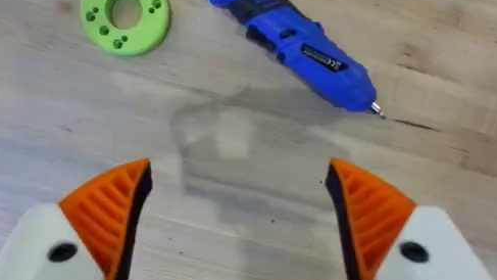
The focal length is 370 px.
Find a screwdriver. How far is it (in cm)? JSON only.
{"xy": [294, 43], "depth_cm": 38.8}
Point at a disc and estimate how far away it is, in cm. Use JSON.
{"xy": [125, 9], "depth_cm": 40.2}
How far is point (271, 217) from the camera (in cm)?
44.3
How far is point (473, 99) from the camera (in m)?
0.446
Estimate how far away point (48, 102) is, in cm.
41.2
